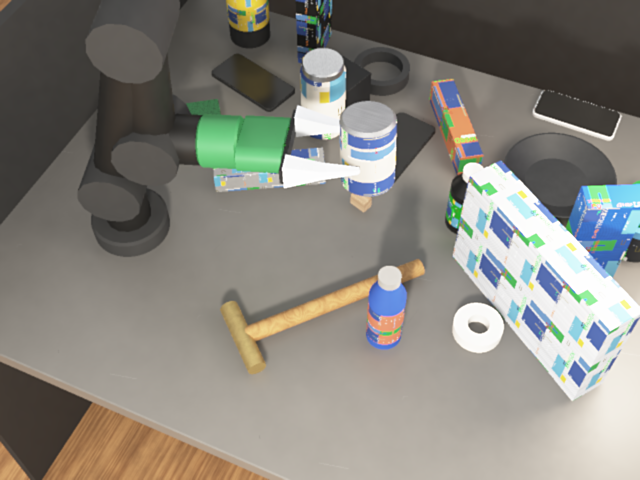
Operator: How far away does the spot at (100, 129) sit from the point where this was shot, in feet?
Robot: ~3.7 feet
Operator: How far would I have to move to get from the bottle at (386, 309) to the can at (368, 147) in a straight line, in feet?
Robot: ~0.7 feet
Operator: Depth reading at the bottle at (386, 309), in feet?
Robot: ~3.7 feet
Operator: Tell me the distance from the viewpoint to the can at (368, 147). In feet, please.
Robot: ~3.5 feet
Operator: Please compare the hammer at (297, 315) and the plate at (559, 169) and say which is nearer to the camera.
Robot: the hammer
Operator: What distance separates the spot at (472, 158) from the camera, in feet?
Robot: ~4.5 feet
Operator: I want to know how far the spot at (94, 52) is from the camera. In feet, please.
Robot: ~3.2 feet
